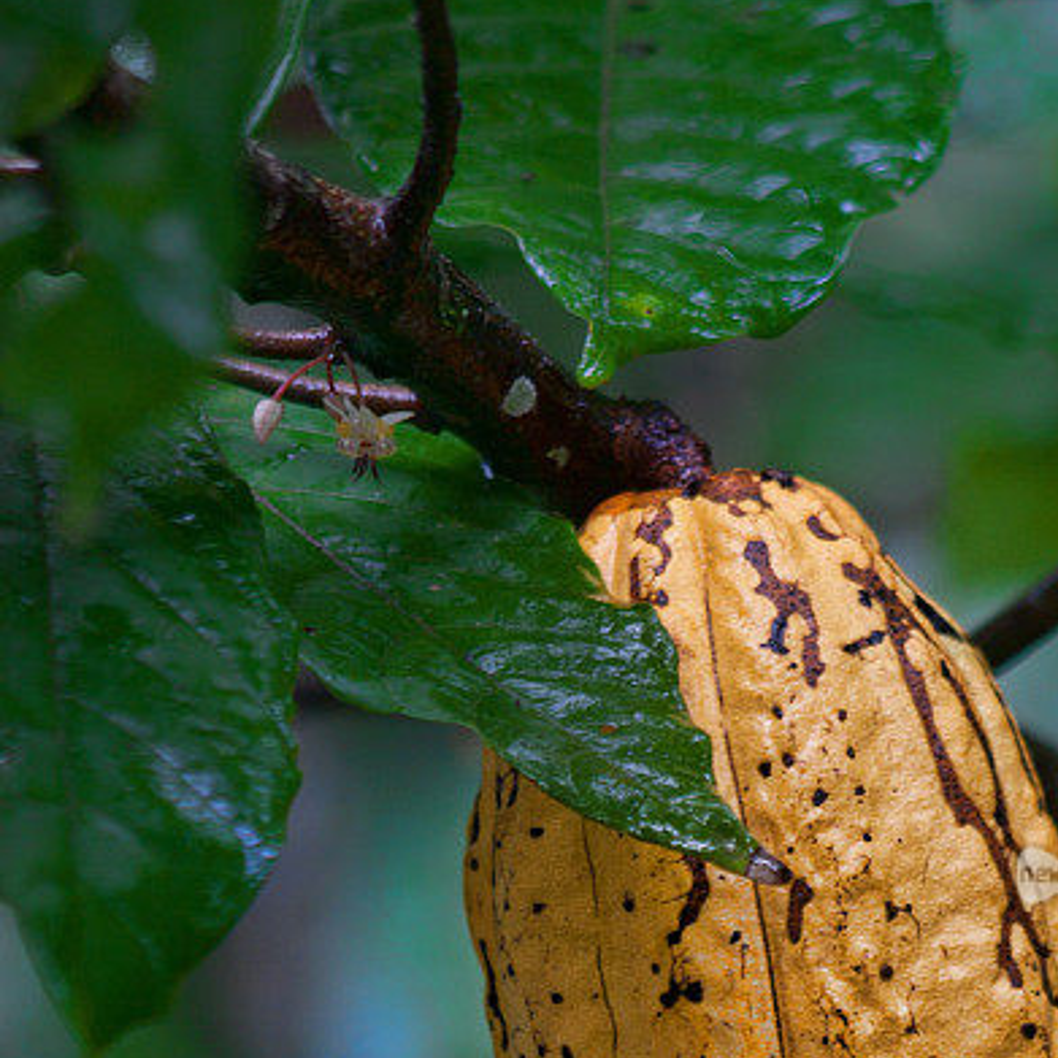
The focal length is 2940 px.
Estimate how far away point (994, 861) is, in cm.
40.6
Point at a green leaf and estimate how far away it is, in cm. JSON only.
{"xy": [653, 82], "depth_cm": 45.3}
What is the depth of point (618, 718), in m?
0.378
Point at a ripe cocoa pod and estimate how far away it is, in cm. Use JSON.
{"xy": [807, 1056], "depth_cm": 39.6}
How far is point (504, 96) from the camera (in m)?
0.446
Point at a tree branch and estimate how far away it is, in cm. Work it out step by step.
Pixel: (455, 347)
Opposite edges: (250, 185), (661, 488)
Span in the image = √((661 - 250)² + (488 - 185)²) = 511 px
Actual span ≈ 7.0 cm
Depth = focal length × actual span / span in the image = 2940 × 7.0 / 511 = 40.3 cm
